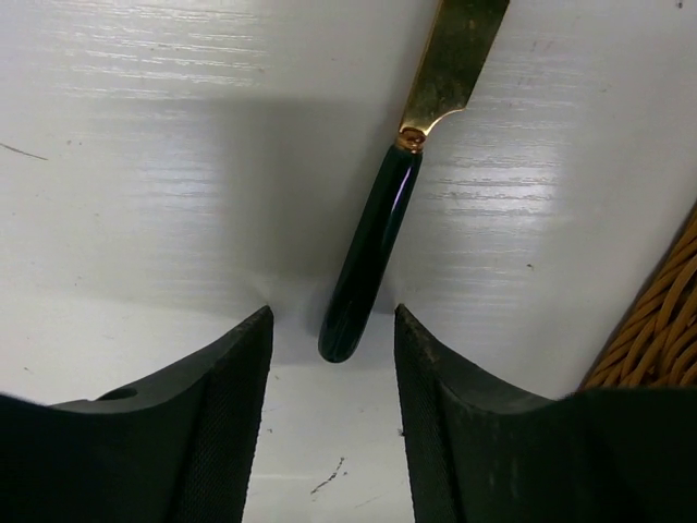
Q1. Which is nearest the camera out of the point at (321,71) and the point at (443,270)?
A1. point at (321,71)

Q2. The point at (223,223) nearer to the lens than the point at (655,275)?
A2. Yes

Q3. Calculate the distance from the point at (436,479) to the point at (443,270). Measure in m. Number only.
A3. 0.075

